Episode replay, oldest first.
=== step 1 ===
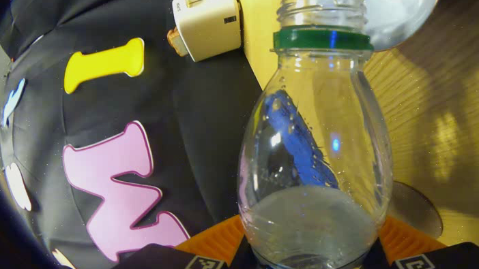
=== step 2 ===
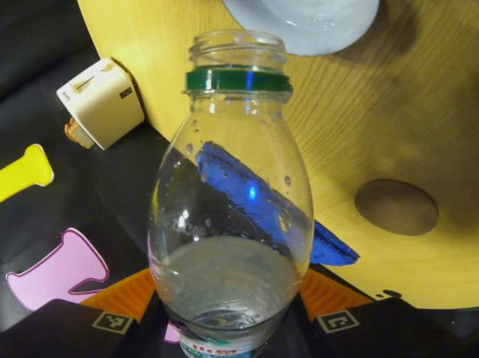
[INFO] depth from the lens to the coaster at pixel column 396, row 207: 20.1 centimetres
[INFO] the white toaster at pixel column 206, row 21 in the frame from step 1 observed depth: 44.9 centimetres
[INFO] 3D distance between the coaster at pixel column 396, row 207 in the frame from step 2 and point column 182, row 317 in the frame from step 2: 22.4 centimetres
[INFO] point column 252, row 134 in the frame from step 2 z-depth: 6.8 centimetres
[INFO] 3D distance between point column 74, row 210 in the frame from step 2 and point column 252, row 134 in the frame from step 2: 53.4 centimetres
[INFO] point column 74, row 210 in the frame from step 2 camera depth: 43.3 centimetres
